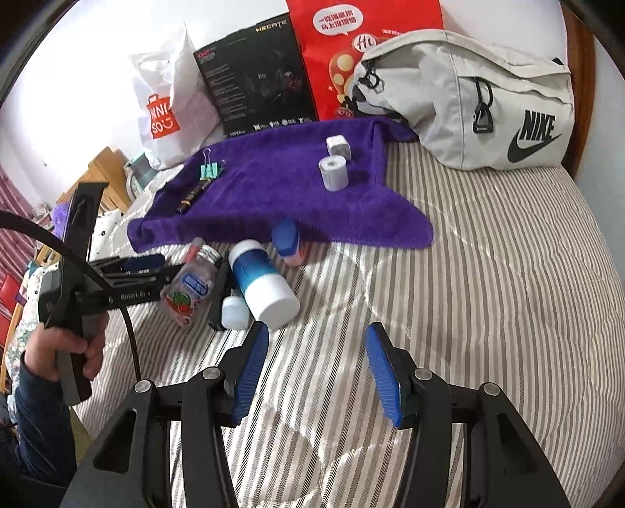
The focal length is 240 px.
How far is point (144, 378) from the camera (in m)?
0.179
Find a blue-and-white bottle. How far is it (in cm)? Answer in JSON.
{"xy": [262, 283], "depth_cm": 17.3}
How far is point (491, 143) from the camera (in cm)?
19.8
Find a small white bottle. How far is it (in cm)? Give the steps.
Location: (234, 311)
Endpoints: (235, 295), (235, 330)
Span in the image = 330 − 295 = 35 px
True span ≈ 2.8 cm
Depth = focal length × true span / span in the image = 240 × 2.8 / 35 = 19.2 cm
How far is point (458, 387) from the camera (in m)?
0.070
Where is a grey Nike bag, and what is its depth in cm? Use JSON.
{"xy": [481, 102], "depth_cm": 16.8}
